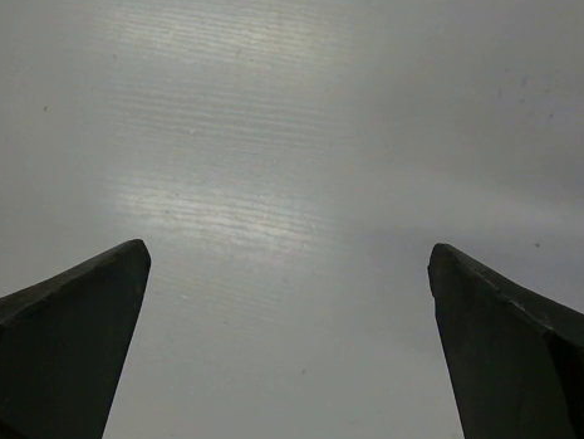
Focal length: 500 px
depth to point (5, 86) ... 34 cm
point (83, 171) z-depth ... 33 cm
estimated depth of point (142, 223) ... 33 cm
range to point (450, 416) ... 31 cm
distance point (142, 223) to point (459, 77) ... 22 cm
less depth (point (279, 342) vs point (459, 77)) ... point (459, 77)
